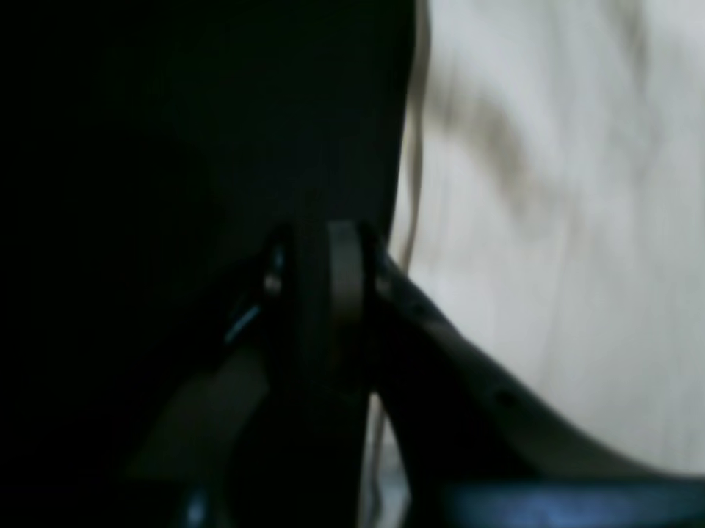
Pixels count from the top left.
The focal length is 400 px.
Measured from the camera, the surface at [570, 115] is 6in away.
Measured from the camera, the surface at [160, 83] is 6in away.
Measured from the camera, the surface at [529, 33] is 6in away.
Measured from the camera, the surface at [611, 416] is 7in away.
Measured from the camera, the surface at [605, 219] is 6in away.
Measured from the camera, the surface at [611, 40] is 6in away.
